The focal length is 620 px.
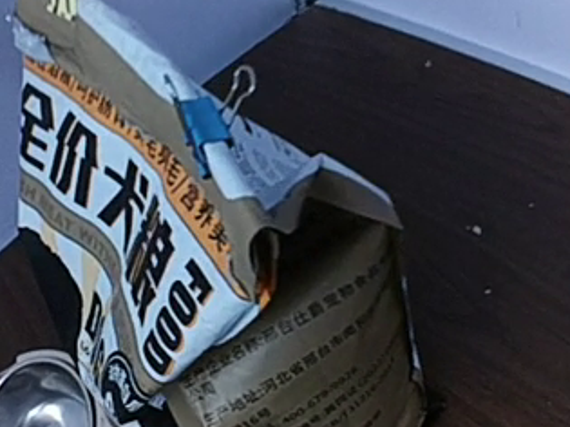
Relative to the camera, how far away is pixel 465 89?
0.544 meters

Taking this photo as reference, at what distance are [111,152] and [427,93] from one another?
359 mm

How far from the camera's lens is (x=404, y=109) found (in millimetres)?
550

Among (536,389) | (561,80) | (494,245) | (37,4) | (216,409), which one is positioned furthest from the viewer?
(561,80)

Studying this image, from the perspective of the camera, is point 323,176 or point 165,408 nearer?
point 323,176

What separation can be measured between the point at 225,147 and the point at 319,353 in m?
0.101

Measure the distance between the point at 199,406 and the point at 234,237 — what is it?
0.295 ft

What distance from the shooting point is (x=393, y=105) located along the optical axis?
1.823ft

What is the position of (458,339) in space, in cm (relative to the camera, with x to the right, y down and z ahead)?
(11.4, 8.4, 39.0)

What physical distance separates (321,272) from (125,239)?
3.74 inches

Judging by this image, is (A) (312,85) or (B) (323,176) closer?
(B) (323,176)

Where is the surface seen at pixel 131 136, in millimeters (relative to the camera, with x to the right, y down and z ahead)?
(-67, -33, 261)

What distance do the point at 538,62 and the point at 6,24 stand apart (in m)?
0.528

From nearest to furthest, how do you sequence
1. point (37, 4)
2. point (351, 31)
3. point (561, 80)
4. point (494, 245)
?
point (37, 4) → point (494, 245) → point (561, 80) → point (351, 31)

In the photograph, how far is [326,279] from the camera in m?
0.239

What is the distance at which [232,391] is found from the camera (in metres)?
0.240

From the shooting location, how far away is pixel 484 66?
560mm

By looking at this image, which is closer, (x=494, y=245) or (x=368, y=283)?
(x=368, y=283)

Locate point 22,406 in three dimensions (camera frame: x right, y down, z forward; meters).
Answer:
(-0.194, 0.140, 0.409)

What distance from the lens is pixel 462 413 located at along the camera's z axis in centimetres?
35.6

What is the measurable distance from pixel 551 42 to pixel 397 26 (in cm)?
17.8

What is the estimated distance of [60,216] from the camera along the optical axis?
1.027ft

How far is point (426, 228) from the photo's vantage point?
45.6 centimetres
